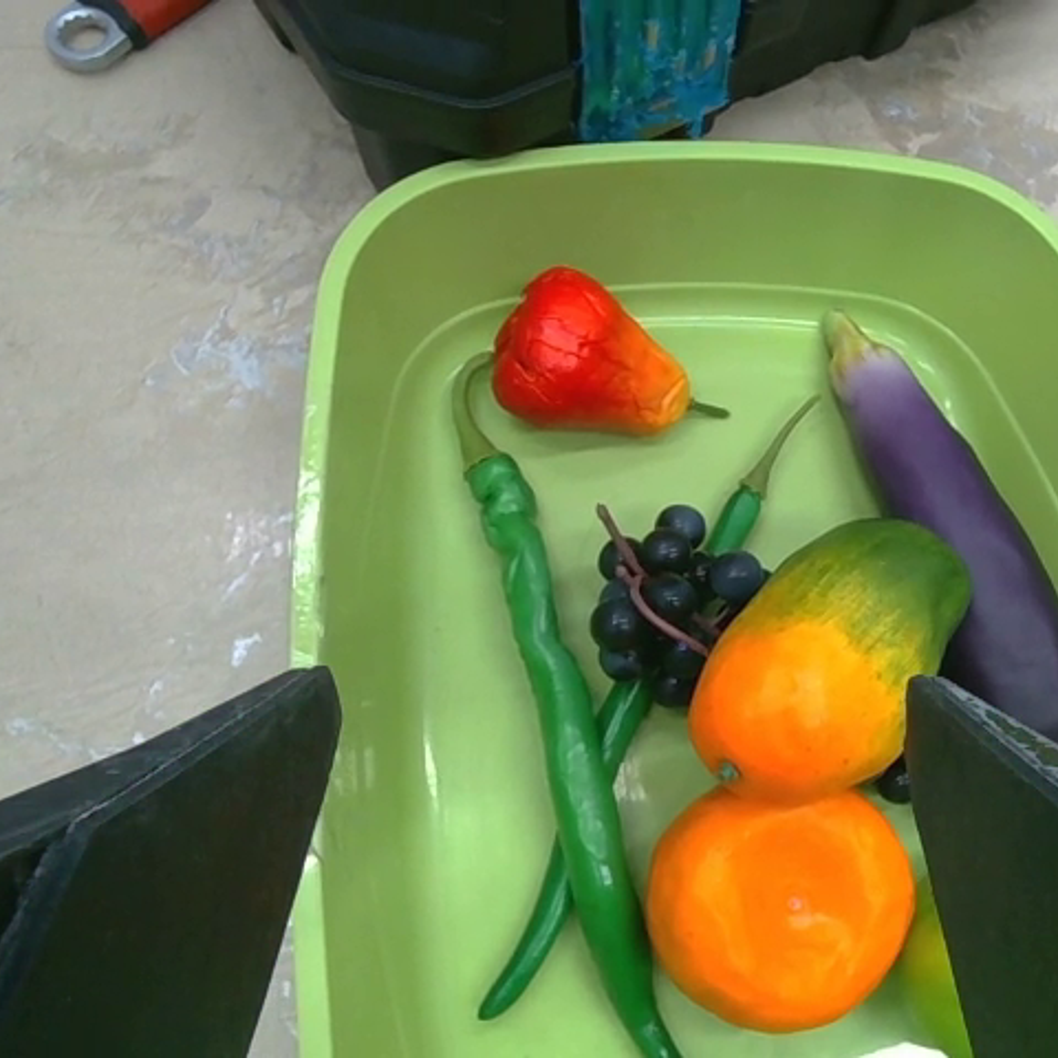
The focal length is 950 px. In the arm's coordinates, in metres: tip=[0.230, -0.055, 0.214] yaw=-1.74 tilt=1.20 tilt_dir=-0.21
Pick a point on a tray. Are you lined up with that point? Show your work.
Tray: pixel (739, 236)
Spot straight below the gripper: (577, 792)
Error right in the picture ≈ 0.055 m
Error up in the picture ≈ 0.212 m
Picture right, in the arm's axes = (cos(yaw), sin(yaw)) = (cos(-1.74), sin(-1.74)) = (-0.168, -0.986)
Picture up, in the arm's axes = (-sin(yaw), cos(yaw)) = (0.986, -0.168)
Move = error right · picture right + error up · picture up = 0.055 · (-0.168, -0.986) + 0.212 · (0.986, -0.168) = (0.200, -0.090) m
New position = tip + move = (0.230, -0.055) + (0.200, -0.090) = (0.430, -0.145) m
Length of the move = √(0.200² + (-0.090)²) = 0.219 m
Lined up (within 0.02 m)? 0.219 ≥ 0.02, so no
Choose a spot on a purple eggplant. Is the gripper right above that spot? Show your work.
Purple eggplant: pixel (1012, 655)
Spot straight below the gripper: (577, 792)
Error right in the picture ≈ 0.149 m
Error up in the picture ≈ 0.048 m
Picture right, in the arm's axes = (cos(yaw), sin(yaw)) = (cos(-1.74), sin(-1.74)) = (-0.168, -0.986)
Picture up, in the arm's axes = (-sin(yaw), cos(yaw)) = (0.986, -0.168)
Move = error right · picture right + error up · picture up = 0.149 · (-0.168, -0.986) + 0.048 · (0.986, -0.168) = (0.022, -0.155) m
New position = tip + move = (0.230, -0.055) + (0.022, -0.155) = (0.252, -0.210) m
Length of the move = √(0.022² + (-0.155)²) = 0.157 m
Lined up (within 0.02 m)? 0.157 ≥ 0.02, so no
